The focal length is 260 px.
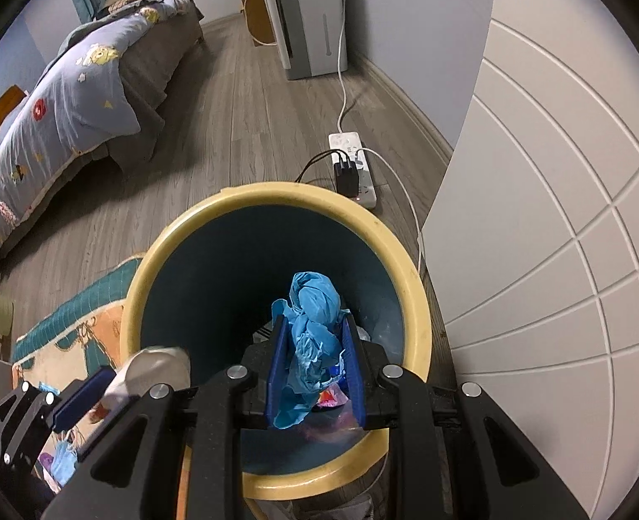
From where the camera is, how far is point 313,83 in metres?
0.761

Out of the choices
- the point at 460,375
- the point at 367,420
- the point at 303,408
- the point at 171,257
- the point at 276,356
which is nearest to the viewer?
the point at 367,420

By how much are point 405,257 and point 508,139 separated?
0.475ft

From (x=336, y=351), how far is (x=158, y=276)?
0.190 metres

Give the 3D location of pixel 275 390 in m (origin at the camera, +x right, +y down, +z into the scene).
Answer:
(-0.014, 0.043, 0.076)

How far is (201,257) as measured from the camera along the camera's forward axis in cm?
24.1

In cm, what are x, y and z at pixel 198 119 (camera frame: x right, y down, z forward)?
(-42.8, -50.0, 74.8)

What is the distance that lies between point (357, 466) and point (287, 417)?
0.219 ft

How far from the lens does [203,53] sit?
3.841 ft

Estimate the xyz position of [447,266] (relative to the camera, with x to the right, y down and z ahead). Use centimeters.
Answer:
(19.0, 0.9, 35.1)

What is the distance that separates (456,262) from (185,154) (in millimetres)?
769

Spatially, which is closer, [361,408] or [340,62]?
[361,408]

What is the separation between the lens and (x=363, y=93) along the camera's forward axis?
2.300 ft

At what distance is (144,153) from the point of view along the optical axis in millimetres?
662

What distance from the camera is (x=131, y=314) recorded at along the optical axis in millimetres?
183

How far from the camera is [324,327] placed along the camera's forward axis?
0.346ft

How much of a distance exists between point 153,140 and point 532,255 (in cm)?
98.2

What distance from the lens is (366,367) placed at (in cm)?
8.1

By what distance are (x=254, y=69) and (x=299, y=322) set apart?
3.950ft

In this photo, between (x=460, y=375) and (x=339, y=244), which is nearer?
(x=339, y=244)

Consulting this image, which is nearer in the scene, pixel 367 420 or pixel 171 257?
pixel 367 420

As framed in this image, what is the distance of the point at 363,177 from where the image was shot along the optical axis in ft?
1.661

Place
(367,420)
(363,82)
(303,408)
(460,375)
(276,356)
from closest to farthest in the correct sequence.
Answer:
(367,420)
(276,356)
(303,408)
(460,375)
(363,82)
